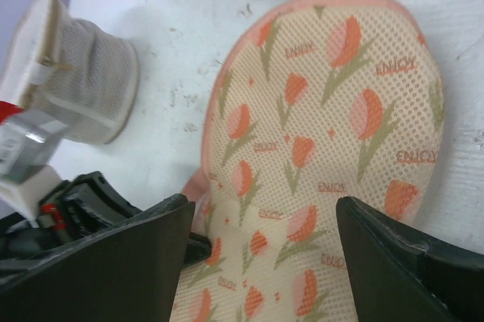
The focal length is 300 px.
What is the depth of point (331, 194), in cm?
19.1
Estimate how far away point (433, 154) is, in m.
0.155
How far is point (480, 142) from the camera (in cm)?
17.0
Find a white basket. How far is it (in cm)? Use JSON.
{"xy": [70, 75], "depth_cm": 33.7}
